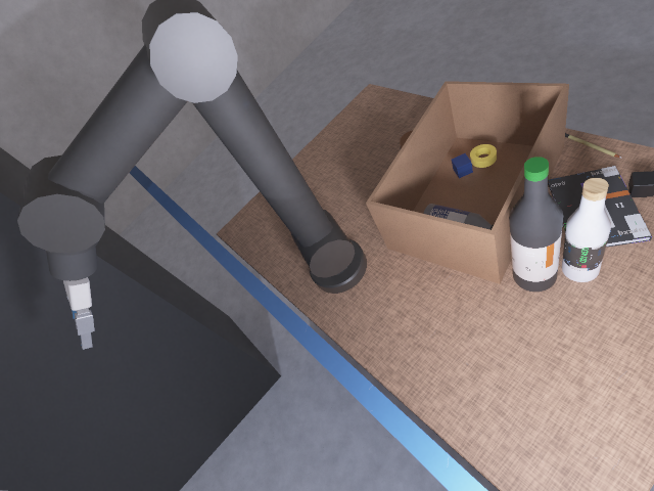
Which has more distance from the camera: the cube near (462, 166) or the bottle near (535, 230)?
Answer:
The cube
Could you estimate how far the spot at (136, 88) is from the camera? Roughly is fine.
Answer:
0.51m
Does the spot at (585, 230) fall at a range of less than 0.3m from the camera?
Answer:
No
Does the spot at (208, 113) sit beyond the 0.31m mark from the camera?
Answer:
Yes
